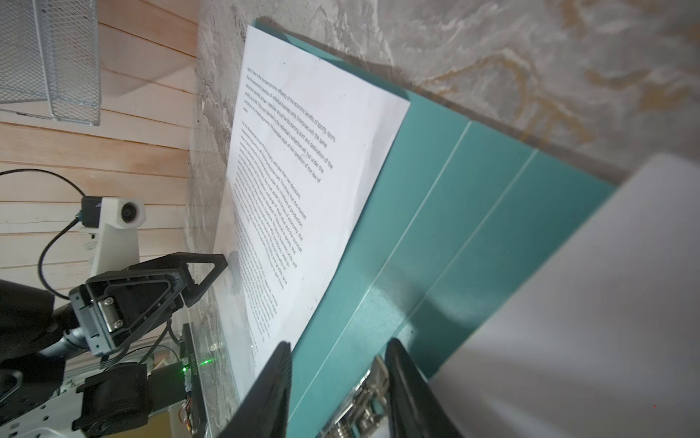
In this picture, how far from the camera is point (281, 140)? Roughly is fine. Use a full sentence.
The z-distance from the camera to point (281, 140) is 18 centimeters.
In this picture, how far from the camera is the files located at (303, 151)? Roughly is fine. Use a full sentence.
The z-distance from the camera to the files located at (303, 151) is 16 centimeters.
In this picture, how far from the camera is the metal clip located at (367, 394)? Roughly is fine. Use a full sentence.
The z-distance from the camera to the metal clip located at (367, 394) is 11 centimeters.
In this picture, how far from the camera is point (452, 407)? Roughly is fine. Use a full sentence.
The z-distance from the camera to point (452, 407) is 8 centimeters.
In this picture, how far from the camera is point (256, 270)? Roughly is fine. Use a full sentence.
The z-distance from the camera to point (256, 270) is 22 centimeters.
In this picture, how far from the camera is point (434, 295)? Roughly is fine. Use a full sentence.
The z-distance from the camera to point (434, 295) is 9 centimeters.
